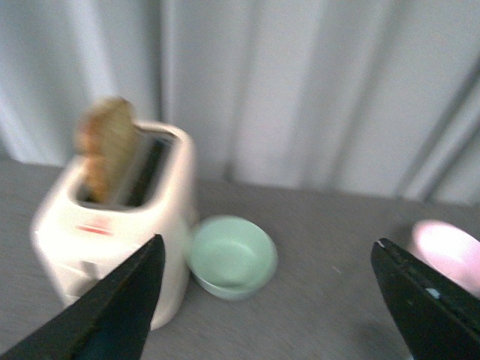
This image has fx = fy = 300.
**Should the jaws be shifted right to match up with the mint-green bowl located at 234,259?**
No

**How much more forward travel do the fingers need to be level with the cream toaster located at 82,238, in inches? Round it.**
5in

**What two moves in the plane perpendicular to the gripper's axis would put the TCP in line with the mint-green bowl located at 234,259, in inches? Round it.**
Left: 1in, down: 10in

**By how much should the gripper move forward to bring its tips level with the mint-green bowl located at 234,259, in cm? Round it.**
26cm

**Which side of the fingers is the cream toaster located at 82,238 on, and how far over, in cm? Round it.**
Left: 15cm

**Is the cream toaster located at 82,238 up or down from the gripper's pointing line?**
Down

